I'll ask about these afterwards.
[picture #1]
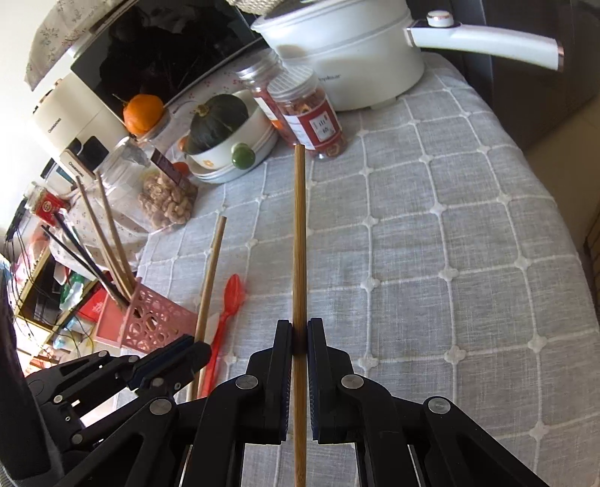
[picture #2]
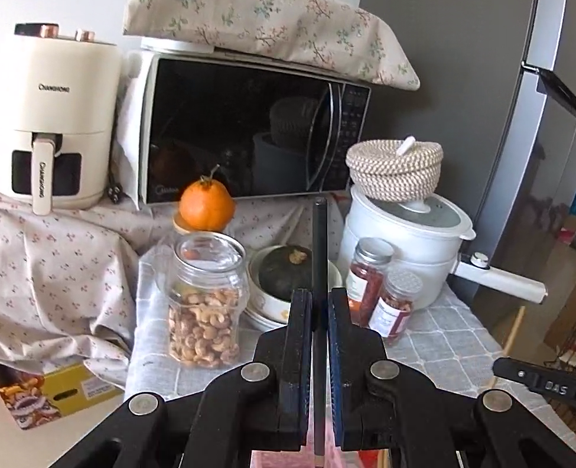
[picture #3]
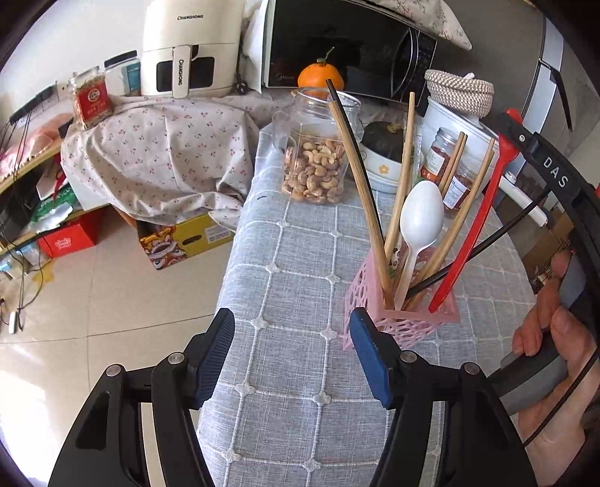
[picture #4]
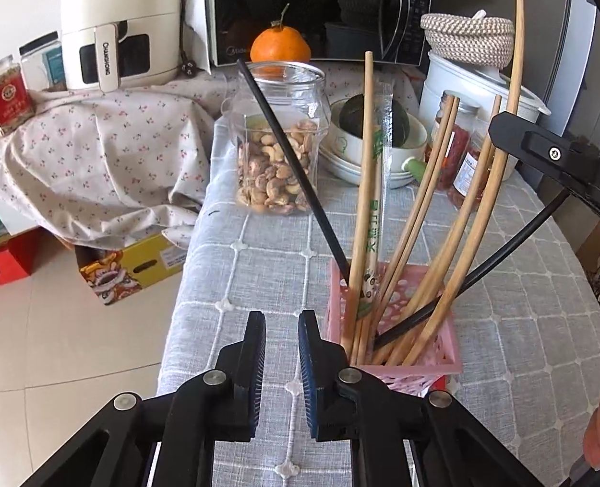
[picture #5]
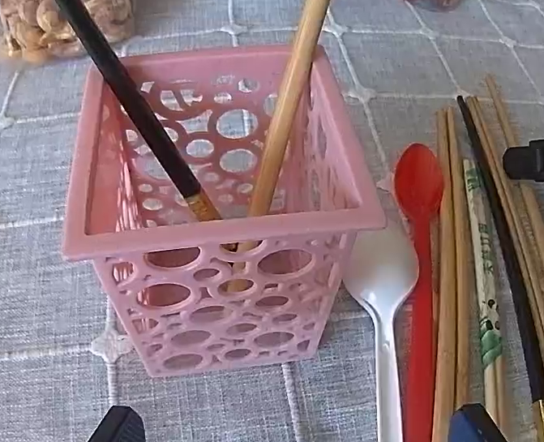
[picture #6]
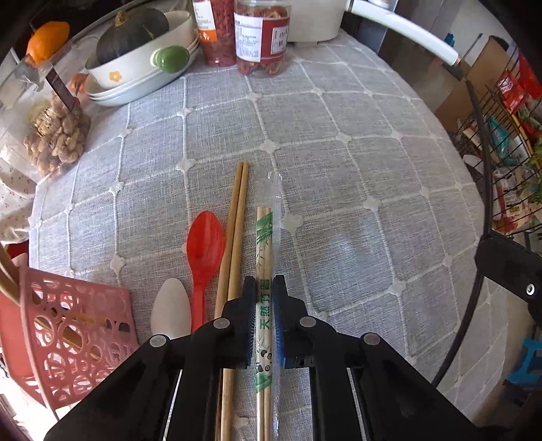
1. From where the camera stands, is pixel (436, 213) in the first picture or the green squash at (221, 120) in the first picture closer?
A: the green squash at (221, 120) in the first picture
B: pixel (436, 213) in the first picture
B
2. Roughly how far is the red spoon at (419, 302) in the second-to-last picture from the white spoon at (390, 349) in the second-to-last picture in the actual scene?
2.7 centimetres.
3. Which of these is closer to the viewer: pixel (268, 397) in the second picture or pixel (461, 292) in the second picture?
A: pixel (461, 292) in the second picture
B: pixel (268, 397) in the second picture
B
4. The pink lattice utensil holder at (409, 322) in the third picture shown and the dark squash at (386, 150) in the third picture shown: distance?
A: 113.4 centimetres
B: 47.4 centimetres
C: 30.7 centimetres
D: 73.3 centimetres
C
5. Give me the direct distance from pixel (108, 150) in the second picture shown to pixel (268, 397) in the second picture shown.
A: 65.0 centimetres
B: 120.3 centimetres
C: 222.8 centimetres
A
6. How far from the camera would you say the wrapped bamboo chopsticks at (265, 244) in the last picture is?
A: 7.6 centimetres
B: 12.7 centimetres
B
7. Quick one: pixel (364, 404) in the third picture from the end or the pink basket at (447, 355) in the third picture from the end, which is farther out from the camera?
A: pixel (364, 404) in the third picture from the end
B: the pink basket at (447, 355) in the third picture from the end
B
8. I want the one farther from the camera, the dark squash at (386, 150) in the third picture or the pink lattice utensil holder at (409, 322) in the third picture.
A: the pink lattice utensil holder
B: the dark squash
B
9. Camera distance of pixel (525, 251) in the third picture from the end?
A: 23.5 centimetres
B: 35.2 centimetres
B
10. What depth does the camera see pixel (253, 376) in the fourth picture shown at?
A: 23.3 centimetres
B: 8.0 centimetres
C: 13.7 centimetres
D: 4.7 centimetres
B
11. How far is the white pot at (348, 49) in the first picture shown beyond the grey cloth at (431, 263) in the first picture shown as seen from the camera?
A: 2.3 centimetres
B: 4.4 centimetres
B
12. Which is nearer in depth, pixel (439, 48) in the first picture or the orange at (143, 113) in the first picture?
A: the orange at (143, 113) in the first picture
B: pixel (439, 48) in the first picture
B
